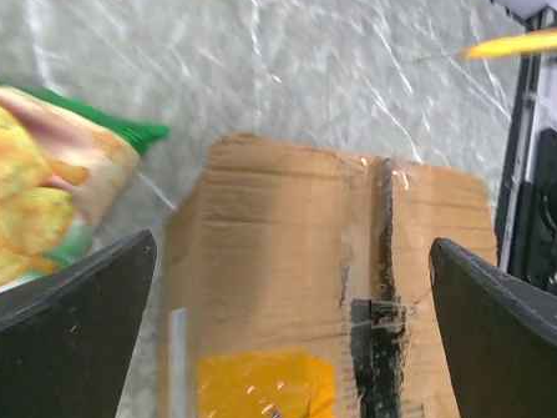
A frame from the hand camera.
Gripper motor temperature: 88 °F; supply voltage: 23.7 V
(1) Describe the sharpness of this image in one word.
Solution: Blurry
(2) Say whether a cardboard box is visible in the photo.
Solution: Yes, it is.
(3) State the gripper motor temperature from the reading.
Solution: The gripper motor temperature is 88 °F.
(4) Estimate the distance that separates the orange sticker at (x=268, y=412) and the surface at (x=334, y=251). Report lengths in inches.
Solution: 3
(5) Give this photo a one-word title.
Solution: Cardboard
